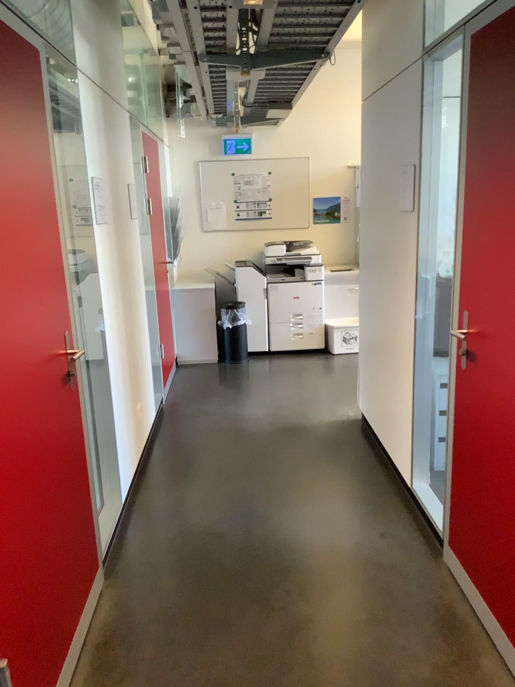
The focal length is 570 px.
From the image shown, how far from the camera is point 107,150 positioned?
2.85m

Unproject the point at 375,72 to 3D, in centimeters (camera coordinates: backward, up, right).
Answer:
(-310, 144, 65)

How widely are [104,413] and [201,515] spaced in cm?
75

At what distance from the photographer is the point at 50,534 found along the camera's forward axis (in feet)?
5.97

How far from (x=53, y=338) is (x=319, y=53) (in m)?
2.16

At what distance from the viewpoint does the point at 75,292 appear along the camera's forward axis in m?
2.25

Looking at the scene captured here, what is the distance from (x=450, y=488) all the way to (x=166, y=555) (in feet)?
4.25

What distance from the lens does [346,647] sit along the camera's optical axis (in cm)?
204

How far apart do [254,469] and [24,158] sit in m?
2.29

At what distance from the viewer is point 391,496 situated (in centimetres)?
305

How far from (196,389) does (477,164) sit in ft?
11.2

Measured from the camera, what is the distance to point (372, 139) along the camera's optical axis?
3.12 m

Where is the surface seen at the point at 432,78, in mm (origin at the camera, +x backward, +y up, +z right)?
(-2531, 1149, 781)

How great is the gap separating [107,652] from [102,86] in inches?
98.4

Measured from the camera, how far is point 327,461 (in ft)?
11.5

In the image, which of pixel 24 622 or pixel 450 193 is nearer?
pixel 24 622

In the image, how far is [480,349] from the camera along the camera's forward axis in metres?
2.06

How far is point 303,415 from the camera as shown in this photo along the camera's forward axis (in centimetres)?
424

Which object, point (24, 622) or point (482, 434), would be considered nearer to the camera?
point (24, 622)

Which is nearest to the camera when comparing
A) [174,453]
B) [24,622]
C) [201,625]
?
[24,622]

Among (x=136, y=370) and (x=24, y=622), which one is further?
(x=136, y=370)

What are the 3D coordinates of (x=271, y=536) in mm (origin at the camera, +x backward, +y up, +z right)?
(-2727, -963, 70)

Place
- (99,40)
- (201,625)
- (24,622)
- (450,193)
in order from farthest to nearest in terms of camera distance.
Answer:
1. (99,40)
2. (450,193)
3. (201,625)
4. (24,622)
